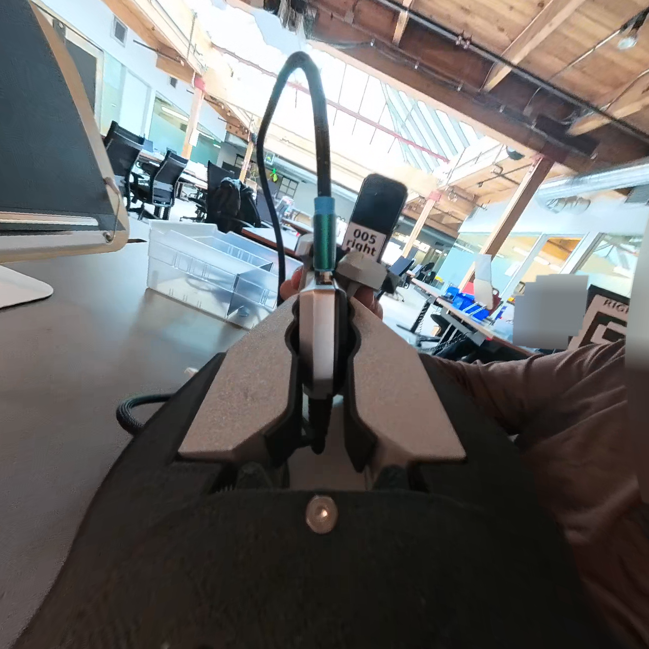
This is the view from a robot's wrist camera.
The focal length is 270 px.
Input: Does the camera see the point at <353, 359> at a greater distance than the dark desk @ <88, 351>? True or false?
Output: false
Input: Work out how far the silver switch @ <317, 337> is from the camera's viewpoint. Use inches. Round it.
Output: It's about 4 inches away.
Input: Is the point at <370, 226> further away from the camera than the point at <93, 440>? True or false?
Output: true
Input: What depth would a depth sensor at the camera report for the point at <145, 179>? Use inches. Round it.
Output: 130 inches.
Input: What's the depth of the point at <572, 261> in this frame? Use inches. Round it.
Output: Its depth is about 164 inches.
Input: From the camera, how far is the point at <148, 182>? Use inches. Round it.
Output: Depth: 130 inches.
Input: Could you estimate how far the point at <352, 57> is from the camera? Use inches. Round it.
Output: I'd estimate 135 inches.
